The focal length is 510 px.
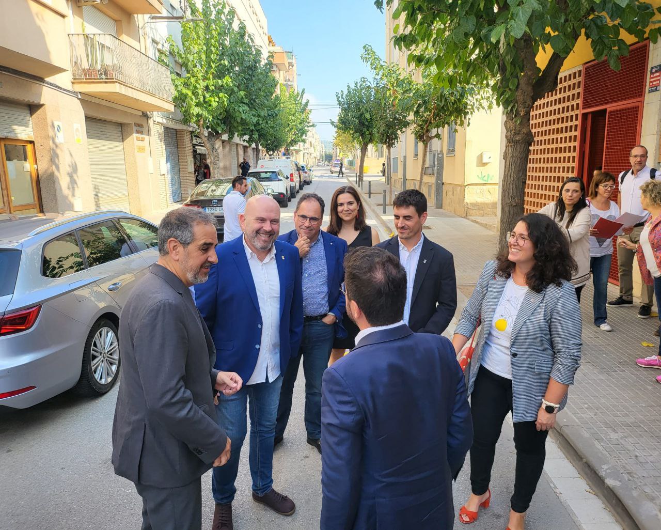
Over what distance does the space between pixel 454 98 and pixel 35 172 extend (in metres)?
10.3

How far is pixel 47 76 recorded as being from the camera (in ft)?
40.3

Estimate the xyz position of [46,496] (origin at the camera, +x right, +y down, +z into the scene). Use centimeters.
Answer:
(-183, 149, 327)

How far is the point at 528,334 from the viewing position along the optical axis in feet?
8.45

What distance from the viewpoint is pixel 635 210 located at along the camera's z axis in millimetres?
6309

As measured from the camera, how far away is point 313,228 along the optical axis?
3.42 m

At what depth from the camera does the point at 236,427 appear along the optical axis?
2830mm

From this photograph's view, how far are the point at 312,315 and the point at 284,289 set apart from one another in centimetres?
60

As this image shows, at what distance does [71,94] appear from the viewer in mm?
13305

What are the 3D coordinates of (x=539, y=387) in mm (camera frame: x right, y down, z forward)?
(1086, 636, 2623)

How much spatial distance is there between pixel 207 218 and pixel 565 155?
366 inches

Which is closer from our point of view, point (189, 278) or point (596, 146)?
point (189, 278)

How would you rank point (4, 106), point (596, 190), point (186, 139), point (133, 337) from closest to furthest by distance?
point (133, 337), point (596, 190), point (4, 106), point (186, 139)

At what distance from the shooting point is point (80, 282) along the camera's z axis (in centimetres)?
451

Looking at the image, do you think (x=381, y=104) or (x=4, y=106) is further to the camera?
(x=381, y=104)

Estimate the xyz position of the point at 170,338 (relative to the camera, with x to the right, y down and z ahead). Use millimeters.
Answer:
(-596, 272, 1880)

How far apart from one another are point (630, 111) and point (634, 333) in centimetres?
364

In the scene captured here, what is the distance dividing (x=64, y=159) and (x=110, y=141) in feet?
13.5

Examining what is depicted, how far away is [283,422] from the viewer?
12.4ft

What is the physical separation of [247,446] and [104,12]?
53.5ft

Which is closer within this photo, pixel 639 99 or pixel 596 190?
pixel 596 190

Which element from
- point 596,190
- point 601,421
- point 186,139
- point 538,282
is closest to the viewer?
point 538,282

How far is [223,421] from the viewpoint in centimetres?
280
